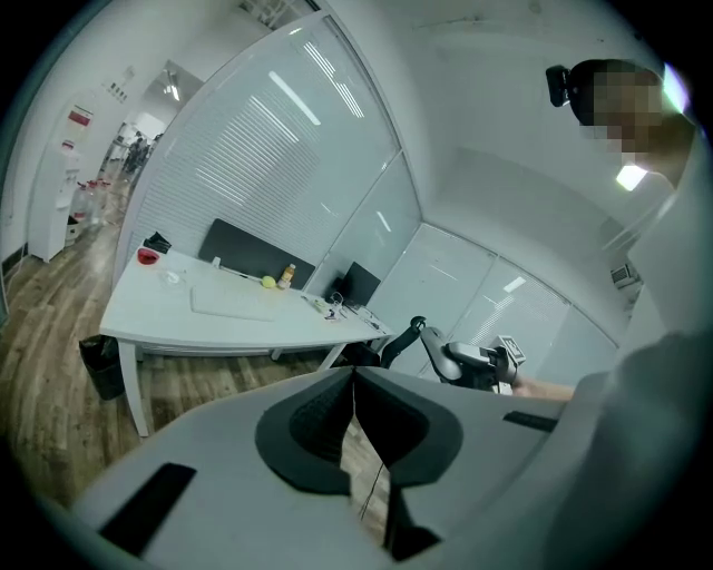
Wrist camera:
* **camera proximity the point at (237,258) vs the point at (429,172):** The point at (237,258).
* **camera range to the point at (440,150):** 5.0 ft.
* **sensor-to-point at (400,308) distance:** 6.6 ft.
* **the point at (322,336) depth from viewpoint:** 2.7 ft.
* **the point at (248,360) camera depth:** 4.1 ft.
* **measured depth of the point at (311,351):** 6.5 ft.
